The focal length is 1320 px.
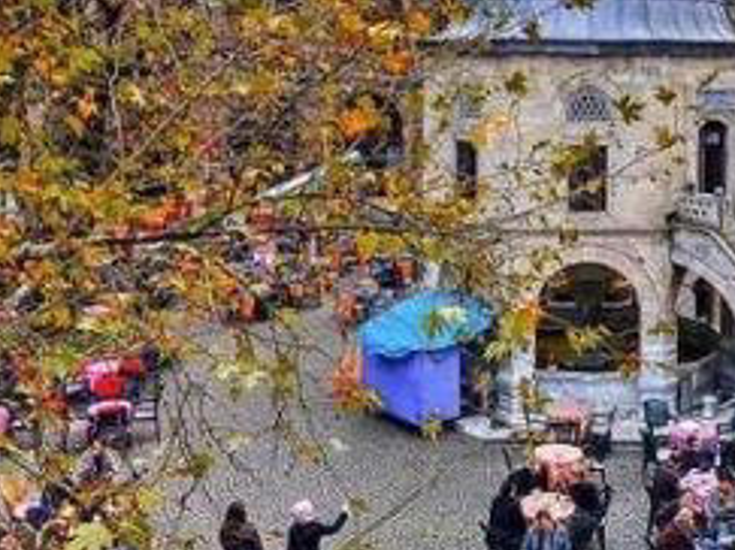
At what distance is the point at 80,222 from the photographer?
804 cm

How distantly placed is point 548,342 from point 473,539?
22.7ft

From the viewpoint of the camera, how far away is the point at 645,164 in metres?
22.6

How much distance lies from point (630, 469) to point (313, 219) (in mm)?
15121

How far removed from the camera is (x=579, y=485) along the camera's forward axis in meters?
17.0

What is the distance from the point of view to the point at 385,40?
817 cm

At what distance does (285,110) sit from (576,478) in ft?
29.6

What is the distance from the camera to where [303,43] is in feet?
33.0

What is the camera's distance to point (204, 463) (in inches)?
274

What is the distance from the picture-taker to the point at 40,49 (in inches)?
378

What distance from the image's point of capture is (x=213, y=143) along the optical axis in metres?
10.5

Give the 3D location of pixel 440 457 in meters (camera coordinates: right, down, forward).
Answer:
(1.27, 3.06, 22.34)

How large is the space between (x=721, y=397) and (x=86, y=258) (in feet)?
61.7

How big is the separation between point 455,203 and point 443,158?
16072 mm

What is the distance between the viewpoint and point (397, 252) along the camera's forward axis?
6928 millimetres

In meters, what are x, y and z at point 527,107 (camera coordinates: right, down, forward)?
(2.76, -2.87, 22.44)

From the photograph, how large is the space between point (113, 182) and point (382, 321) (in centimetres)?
1598

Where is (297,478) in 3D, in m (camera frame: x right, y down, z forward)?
(-1.01, 3.23, 21.63)
